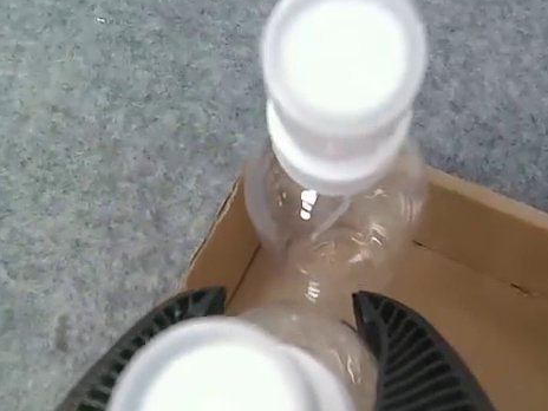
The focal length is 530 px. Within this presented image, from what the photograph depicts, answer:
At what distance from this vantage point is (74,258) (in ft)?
0.762

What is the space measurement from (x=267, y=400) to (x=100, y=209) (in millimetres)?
181

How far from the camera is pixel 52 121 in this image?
0.263 metres

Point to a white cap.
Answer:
[343,47]

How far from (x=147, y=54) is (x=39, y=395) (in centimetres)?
16.2

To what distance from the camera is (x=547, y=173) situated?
223mm

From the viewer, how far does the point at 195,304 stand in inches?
4.77

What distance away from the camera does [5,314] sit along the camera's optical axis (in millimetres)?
225

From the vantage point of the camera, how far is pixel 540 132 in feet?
0.759

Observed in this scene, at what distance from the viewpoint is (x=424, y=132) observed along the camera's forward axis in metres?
0.238

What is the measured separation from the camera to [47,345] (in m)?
0.217

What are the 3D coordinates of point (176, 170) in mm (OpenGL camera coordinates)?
(-44, 16, -245)

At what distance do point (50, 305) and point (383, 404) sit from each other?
0.172 metres

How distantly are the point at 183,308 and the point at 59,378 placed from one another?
4.72 inches

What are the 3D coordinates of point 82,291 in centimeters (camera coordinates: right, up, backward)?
(-7.9, -3.5, -22.5)
